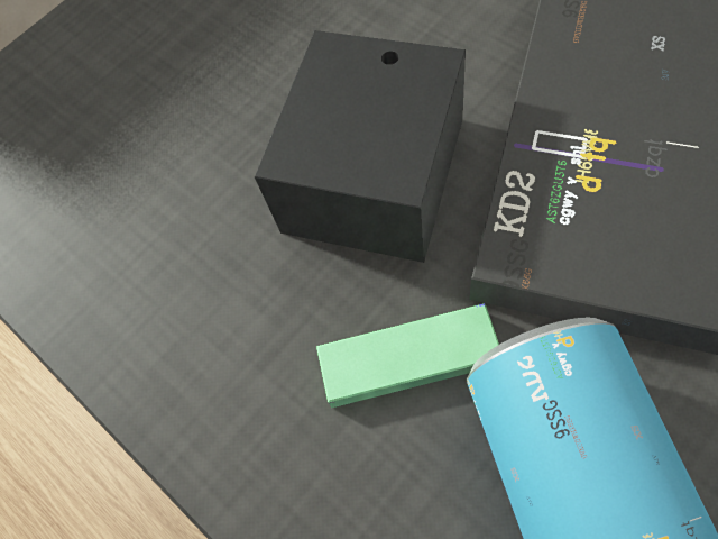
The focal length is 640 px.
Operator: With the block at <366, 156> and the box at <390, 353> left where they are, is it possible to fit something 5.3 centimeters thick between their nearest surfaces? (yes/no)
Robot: no
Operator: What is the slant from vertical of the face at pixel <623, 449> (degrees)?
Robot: 79
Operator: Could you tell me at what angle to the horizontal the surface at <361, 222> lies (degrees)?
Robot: 90
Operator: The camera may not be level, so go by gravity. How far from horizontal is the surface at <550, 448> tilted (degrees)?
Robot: 31
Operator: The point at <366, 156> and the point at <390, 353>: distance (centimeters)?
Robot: 9.4
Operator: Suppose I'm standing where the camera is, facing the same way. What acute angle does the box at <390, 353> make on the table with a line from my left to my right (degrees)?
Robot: 13
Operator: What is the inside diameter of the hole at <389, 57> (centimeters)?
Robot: 0.9
